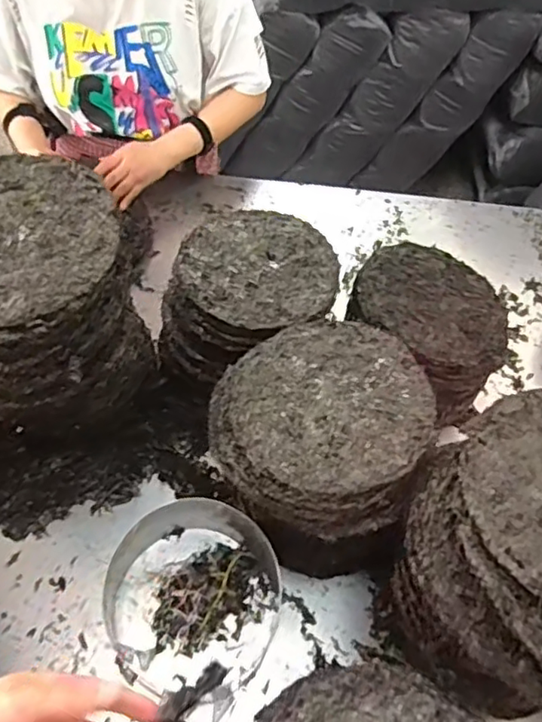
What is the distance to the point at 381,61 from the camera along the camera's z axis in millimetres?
1761

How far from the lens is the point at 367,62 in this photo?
1764 mm

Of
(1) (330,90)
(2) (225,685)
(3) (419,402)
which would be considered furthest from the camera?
(1) (330,90)

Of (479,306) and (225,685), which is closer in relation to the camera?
(225,685)

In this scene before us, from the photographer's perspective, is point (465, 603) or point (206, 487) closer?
point (465, 603)

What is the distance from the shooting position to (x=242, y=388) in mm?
622

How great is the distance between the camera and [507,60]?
1771 mm

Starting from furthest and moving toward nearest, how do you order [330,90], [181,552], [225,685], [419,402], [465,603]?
[330,90], [181,552], [225,685], [419,402], [465,603]

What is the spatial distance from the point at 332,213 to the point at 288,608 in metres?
0.704

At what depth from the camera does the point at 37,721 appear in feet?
1.251

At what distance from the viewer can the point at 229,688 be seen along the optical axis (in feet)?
2.197

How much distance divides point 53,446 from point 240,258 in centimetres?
33.8

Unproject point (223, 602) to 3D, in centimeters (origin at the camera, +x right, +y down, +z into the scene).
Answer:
(-5.4, 26.8, 69.8)

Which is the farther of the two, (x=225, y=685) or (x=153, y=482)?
(x=153, y=482)

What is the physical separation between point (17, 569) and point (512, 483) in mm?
550

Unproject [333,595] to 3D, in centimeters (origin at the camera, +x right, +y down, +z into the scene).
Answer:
(7.1, 26.9, 73.3)

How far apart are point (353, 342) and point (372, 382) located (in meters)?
0.053

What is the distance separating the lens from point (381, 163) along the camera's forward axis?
6.750 ft

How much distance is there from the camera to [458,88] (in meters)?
1.832

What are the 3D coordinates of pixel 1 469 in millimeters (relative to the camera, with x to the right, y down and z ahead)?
(-338, 135, 751)

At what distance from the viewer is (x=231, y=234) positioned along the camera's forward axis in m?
0.786

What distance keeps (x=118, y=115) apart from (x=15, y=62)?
0.725 ft

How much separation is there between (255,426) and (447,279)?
0.390 metres
